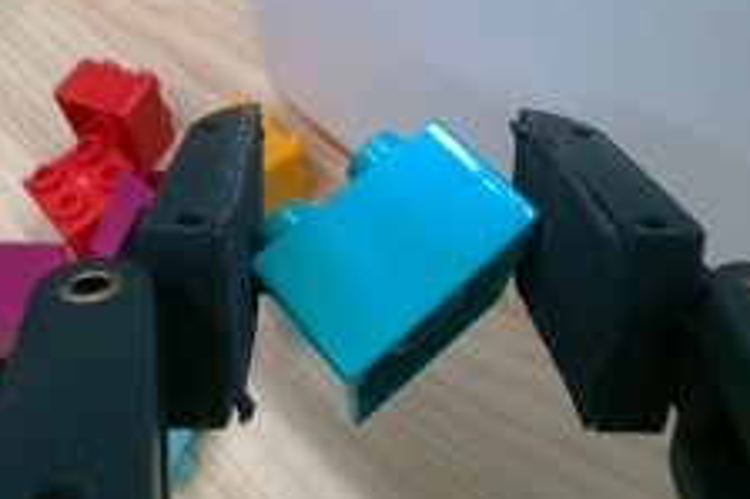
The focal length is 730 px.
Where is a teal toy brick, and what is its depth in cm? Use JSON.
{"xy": [393, 252], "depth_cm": 8.9}
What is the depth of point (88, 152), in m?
0.245
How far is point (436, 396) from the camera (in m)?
0.203
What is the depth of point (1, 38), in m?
0.320
